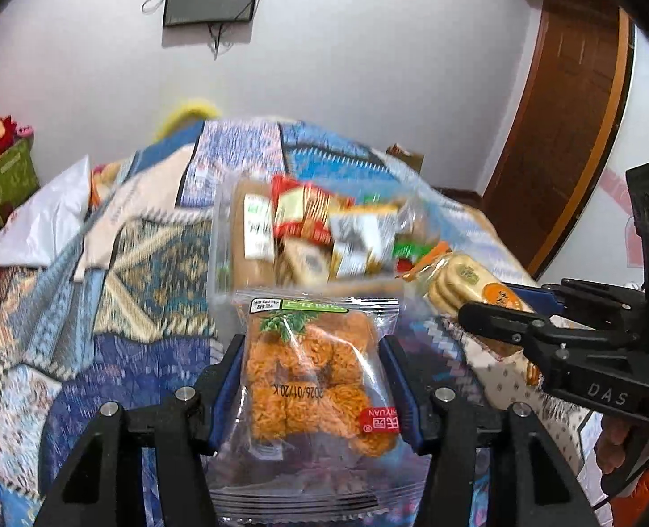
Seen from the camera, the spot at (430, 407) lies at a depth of 0.070 meters.
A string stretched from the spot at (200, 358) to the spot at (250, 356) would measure 0.136 meters.
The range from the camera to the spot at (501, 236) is 1.846 meters.
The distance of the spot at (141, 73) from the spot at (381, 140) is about 1.366 meters.
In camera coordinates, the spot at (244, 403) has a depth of 0.084 meters.
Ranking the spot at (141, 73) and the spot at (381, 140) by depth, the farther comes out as the spot at (381, 140).
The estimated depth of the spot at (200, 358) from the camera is 0.202 meters.
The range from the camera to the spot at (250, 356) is 0.097 meters.
